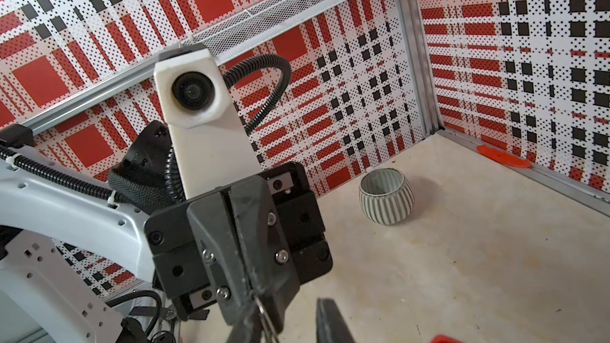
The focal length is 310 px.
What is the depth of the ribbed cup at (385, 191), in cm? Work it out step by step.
Real size: about 10.7 cm
Edges: (380, 169), (392, 224)
Size in pixels = sqrt((392 - 380)^2 + (224 - 169)^2) = 56 px
Distance from the camera = focal length * real size / size in pixels = 310 * 10.7 / 56 = 59.2 cm
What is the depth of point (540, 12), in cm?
46.9
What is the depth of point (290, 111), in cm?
74.1
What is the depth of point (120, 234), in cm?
28.3
